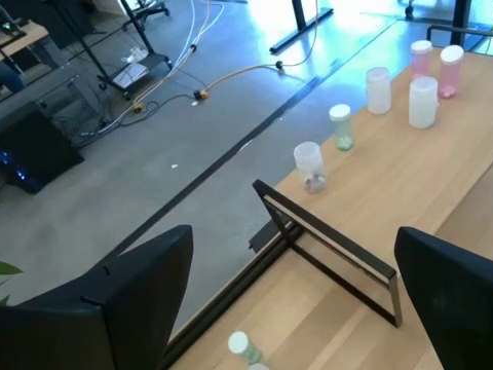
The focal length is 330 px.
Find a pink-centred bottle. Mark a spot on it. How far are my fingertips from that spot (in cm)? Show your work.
Where the fingertips would meet: pixel (294, 246), depth ≈ 11.0 cm
Pink-centred bottle: pixel (453, 51), depth ≈ 43.1 cm
Ahead = object depth − fingertip depth = 43.1 − 11.0 = 32.1 cm
Right of the fingertips ≈ 23.8 cm
Down from the fingertips ≈ -19.7 cm
Distance = √(ahead² + right² + down²) = √(32.1² + 23.8² + (-19.7)²) = 44.6 cm
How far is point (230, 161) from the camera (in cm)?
205.6
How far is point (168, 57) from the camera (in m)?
3.392
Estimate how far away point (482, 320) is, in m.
0.068
